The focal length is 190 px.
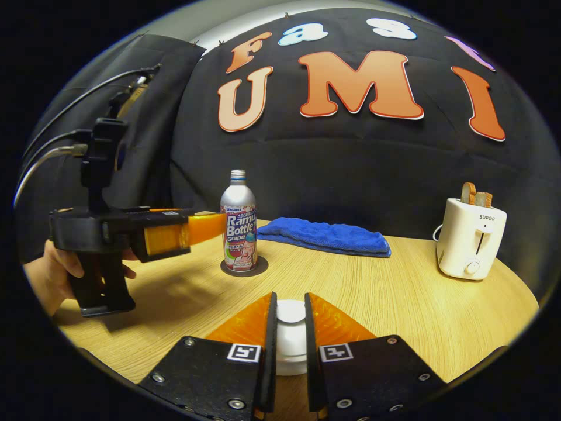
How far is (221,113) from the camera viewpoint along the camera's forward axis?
71.1 centimetres

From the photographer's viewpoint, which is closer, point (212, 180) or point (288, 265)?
point (288, 265)

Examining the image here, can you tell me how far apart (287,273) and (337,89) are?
580 mm

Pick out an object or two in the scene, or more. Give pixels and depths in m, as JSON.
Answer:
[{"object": "teacup lid", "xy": [291, 311], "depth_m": 0.118}]

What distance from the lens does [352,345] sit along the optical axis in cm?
6.3

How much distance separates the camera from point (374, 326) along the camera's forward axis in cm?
17.0

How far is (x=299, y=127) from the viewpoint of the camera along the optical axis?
538 mm

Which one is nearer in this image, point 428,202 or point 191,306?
point 191,306

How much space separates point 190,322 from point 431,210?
599mm

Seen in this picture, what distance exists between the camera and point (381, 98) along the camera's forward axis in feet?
1.206

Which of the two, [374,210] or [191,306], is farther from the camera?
[374,210]

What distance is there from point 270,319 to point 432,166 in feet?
1.700

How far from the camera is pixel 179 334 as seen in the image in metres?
0.150

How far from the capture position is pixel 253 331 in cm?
8.8

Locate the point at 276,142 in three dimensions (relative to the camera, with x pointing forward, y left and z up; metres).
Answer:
(0.595, 0.017, 0.262)

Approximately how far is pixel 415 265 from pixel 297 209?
411 mm

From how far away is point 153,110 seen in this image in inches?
29.05

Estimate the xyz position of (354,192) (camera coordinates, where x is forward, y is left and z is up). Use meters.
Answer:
(0.507, -0.213, 0.062)
